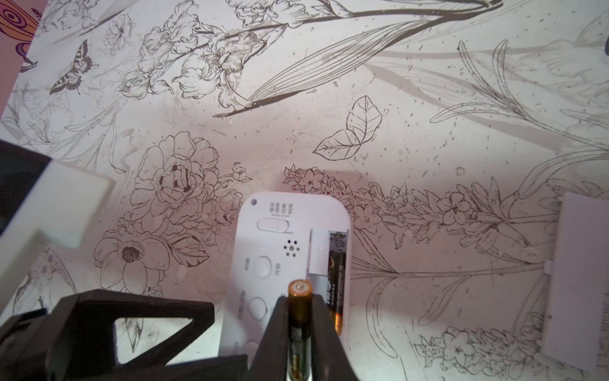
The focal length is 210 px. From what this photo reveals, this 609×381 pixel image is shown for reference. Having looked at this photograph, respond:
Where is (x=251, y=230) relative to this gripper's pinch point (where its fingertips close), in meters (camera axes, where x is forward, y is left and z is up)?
(0.046, 0.032, 0.024)

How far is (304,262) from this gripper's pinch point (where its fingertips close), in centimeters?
3.5

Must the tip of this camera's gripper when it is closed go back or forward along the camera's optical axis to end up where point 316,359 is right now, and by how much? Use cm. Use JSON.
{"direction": "back", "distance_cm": 2.8}

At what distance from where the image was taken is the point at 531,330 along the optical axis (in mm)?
132

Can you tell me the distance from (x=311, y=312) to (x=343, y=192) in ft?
0.343

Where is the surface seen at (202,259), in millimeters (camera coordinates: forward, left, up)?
(198, 89, -62)

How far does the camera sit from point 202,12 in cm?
26.8

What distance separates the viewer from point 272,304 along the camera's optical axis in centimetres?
12.8

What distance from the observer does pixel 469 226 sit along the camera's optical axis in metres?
0.151

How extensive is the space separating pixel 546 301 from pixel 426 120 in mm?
133

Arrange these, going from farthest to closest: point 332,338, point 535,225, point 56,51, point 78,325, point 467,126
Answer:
point 56,51 > point 467,126 > point 535,225 > point 78,325 > point 332,338

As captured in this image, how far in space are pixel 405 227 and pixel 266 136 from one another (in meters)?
0.142

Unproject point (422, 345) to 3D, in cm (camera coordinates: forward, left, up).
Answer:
(14.4, -8.3, -9.9)

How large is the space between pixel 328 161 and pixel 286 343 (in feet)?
0.455

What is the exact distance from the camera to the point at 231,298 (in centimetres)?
13.5

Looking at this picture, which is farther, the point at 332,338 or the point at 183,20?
the point at 183,20

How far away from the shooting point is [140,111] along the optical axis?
0.850ft

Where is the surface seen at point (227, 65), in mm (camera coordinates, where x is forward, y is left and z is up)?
(239, 80, 126)

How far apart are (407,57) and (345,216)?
0.151m

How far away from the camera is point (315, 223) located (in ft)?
0.434

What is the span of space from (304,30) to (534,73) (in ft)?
0.645

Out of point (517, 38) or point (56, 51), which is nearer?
point (517, 38)

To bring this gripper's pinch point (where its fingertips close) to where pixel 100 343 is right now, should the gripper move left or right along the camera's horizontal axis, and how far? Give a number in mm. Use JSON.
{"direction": "left", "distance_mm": 115}

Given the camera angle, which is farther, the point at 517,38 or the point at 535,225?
the point at 517,38

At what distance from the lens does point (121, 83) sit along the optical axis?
27.9 centimetres

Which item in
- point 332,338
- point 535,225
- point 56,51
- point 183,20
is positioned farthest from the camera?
point 56,51

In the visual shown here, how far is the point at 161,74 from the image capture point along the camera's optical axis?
0.263 metres
